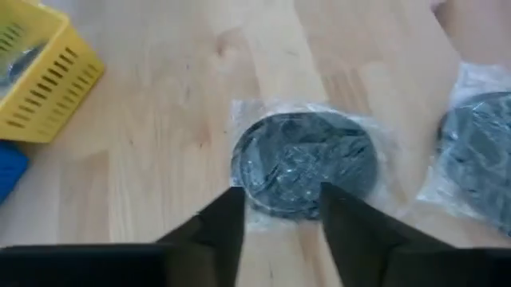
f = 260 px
**To point the jaws dead-on at the yellow basket seen at (40,103), how much should they move horizontally and vertically in the end effector's frame? Answer in cm. Reply in plain English.**
To center the yellow basket seen at (40,103) on the tool axis, the gripper moves 18.8 centimetres to the left and 1.7 centimetres up.

**Moving forward 5.2 centimetres along where it's aimed, does the hand stay short of the yellow basket seen at (40,103)? Reply YES or NO.**
YES.

**In the left-right direction, how far is the blue basket seen at (13,159) from the fingers? Answer in cm. Reply in plain English.**
The lateral move that lines the hand up with the blue basket seen at (13,159) is 21.5 centimetres to the left.

